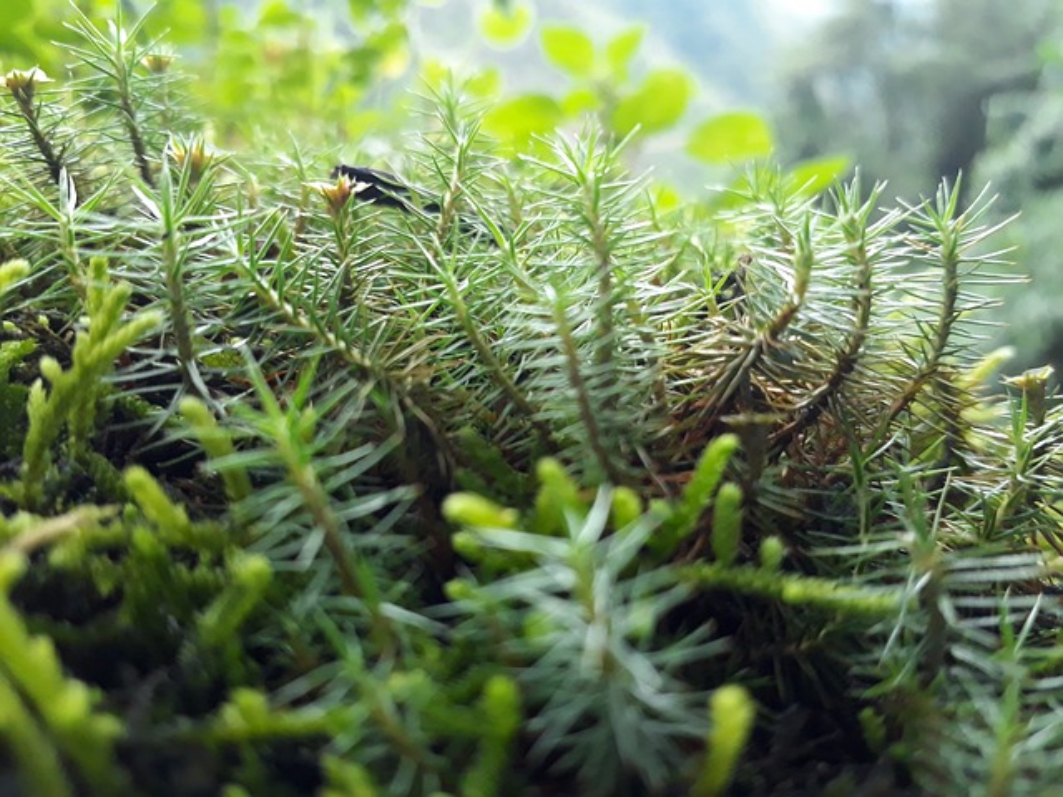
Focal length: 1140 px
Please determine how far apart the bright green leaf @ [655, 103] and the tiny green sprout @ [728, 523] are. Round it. 12 cm or so.
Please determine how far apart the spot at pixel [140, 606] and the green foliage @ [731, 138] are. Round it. 14 cm or so.
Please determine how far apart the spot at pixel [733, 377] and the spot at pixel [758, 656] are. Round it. 3 cm or so.
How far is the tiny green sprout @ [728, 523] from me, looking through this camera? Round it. It's roughly 10 cm from the lens.
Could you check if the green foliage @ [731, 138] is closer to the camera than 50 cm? yes
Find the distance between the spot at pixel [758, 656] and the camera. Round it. 11 cm.
